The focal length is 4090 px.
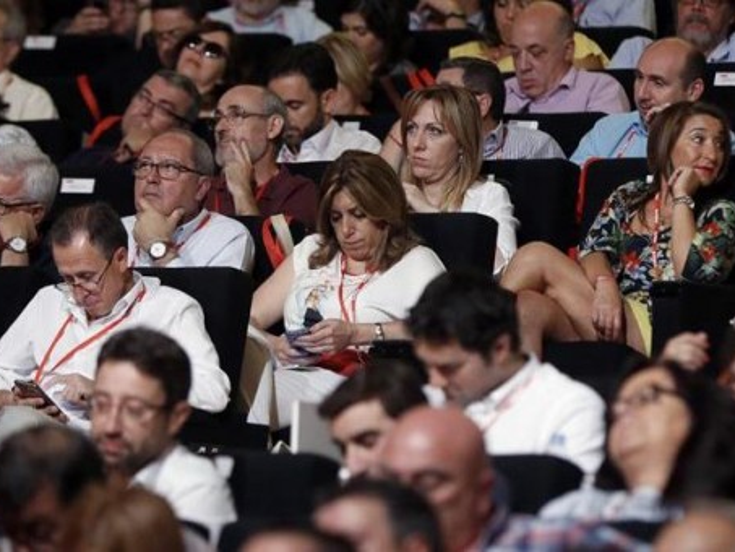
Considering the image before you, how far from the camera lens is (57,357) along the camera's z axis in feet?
33.9

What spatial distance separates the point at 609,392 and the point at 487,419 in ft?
1.20

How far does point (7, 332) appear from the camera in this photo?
34.9 ft

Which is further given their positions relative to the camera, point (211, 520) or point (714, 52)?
point (714, 52)

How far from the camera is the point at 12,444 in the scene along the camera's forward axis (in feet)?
25.0

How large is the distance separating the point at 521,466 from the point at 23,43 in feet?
25.9

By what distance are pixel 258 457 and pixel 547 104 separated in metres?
5.13

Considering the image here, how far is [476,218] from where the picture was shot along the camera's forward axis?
10.7 meters

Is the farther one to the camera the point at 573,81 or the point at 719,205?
the point at 573,81

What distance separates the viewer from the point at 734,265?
10.7 metres

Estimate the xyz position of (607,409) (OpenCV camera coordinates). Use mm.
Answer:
(474, 264, 8078)

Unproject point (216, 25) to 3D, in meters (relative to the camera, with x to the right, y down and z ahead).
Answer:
(-0.52, -0.87, 14.13)

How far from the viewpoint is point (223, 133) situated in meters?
12.3

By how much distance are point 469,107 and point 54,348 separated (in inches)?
64.9

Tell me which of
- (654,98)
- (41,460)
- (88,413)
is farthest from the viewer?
(654,98)

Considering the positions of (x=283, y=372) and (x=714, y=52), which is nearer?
(x=283, y=372)

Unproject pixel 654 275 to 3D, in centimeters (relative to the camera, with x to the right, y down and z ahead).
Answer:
(76, 0, 1075)

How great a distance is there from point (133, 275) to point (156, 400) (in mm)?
2058

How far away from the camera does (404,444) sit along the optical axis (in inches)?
284

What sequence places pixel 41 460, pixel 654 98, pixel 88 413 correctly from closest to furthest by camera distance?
1. pixel 41 460
2. pixel 88 413
3. pixel 654 98

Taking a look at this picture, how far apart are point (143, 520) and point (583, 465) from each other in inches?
54.4

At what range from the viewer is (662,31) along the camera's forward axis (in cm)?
1471

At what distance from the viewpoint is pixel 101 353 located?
8.51 m
